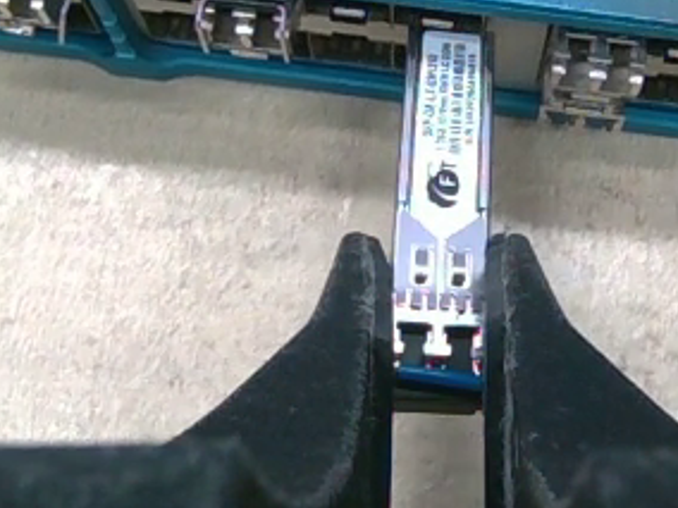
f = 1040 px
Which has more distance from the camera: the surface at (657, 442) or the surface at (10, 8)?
The farther one is the surface at (10, 8).
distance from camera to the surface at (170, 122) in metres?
The surface at (170, 122) sits about 0.188 m away.
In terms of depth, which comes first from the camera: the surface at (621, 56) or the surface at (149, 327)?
The surface at (621, 56) is closest.
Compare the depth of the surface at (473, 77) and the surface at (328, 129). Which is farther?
That's the surface at (328, 129).
